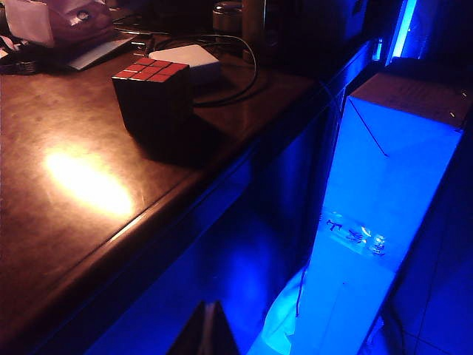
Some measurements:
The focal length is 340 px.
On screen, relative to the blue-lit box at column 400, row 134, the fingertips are lower.
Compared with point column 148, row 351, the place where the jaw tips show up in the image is higher.
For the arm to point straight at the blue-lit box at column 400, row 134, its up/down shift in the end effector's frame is 64mm down.
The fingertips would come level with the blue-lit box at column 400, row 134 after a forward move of 260mm.
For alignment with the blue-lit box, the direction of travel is right.
